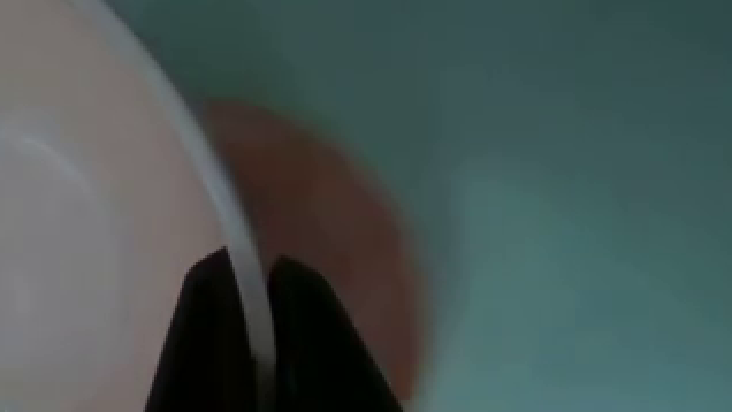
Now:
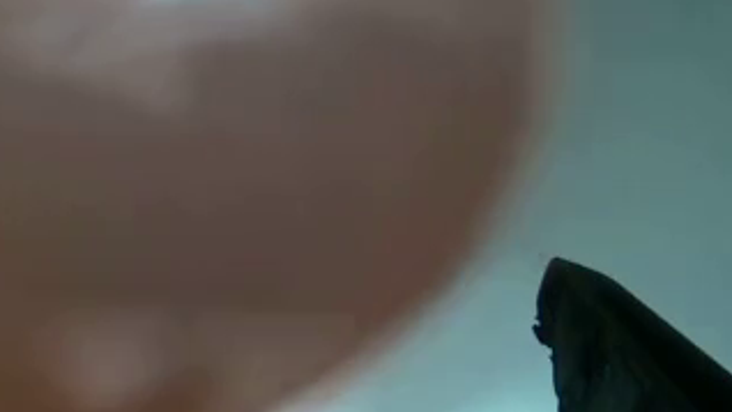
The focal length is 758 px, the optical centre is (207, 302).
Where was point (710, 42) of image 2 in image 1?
[690, 197]
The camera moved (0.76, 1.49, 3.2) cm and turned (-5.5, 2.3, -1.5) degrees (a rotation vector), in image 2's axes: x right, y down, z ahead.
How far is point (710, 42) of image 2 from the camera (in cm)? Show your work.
Same point in image 1: (690, 197)
Lens distortion: small
Corrected for the turn = (690, 197) rotated by (5.5, -2.3, 1.5) degrees = (659, 137)
Disparity in y = 137 - 42 = 95 px
Pixels from centre = 137 - 302 = -165 px
Depth = (focal length * move down - pixels from centre * move ahead) / disparity = (758 * 1.49 - (-165) * 3.2) / 95 = (1129.42 - (-528)) / 95 = 1657.42 / 95 = 17.4 cm
